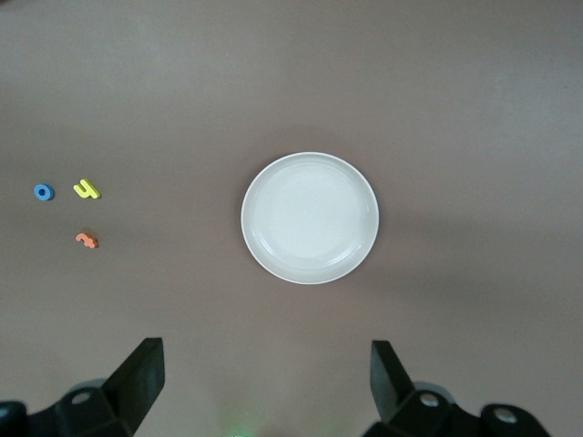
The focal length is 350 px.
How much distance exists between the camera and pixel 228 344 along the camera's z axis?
597mm

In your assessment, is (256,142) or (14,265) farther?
(14,265)

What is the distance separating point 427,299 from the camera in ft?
1.83

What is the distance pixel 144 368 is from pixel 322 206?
414mm

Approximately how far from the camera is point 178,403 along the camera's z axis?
635 millimetres

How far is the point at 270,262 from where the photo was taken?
542 mm

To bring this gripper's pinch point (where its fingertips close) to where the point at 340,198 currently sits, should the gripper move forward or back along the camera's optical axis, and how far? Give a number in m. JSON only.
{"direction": "forward", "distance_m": 0.356}

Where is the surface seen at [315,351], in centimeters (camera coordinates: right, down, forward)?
(3.7, 22.3, 59.3)

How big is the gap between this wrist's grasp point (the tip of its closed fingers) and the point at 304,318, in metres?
0.43

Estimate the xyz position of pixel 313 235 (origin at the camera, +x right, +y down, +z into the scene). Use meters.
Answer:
(0.030, 0.023, 0.537)

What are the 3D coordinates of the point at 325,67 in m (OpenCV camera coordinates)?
(0.043, -0.207, 0.477)

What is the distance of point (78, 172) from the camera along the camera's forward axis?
0.53 m

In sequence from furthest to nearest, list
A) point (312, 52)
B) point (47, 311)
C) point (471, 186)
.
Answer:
1. point (47, 311)
2. point (471, 186)
3. point (312, 52)

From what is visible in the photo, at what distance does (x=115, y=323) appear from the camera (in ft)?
1.96

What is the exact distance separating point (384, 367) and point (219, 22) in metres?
0.49

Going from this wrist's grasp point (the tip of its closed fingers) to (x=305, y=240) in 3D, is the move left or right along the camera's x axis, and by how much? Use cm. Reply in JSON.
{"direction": "right", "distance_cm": 2.9}

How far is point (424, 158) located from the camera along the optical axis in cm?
50.3

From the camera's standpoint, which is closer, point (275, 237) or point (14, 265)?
point (275, 237)

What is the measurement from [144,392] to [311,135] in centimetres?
42.3

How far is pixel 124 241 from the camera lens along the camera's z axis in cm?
55.7

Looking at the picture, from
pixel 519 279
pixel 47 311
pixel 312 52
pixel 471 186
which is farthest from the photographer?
pixel 47 311

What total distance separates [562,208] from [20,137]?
80.9 centimetres

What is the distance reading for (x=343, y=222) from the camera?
1.735ft

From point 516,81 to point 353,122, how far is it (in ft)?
0.73

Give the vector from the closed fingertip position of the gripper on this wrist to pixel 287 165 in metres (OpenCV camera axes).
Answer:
(0.002, -0.138, 0.341)

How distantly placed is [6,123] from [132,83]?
20.4 centimetres
